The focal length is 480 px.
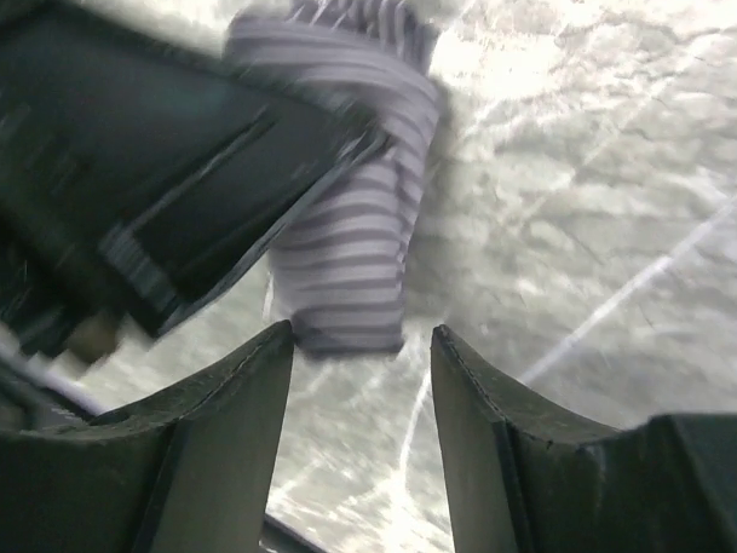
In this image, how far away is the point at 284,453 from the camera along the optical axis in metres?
0.235

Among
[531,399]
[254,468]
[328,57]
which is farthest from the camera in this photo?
[328,57]

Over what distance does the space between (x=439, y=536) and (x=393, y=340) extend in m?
0.116

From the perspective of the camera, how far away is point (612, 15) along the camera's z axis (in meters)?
0.141

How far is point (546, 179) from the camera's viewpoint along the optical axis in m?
0.159

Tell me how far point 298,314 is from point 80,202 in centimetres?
7.5

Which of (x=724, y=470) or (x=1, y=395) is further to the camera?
(x=1, y=395)

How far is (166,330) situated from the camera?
0.104m

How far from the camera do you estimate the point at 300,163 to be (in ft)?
0.414

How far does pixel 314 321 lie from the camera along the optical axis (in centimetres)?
14.9

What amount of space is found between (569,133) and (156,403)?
0.142 meters

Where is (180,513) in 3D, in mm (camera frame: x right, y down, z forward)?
(-27, 34, 69)

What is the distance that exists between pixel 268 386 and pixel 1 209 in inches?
2.57

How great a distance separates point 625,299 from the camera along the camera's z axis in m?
0.158

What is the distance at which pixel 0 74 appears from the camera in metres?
0.083

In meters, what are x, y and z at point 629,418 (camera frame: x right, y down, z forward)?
(0.093, 0.050, 0.166)

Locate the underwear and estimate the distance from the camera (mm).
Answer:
[355, 218], 141 mm

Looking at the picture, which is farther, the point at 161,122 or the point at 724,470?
the point at 161,122
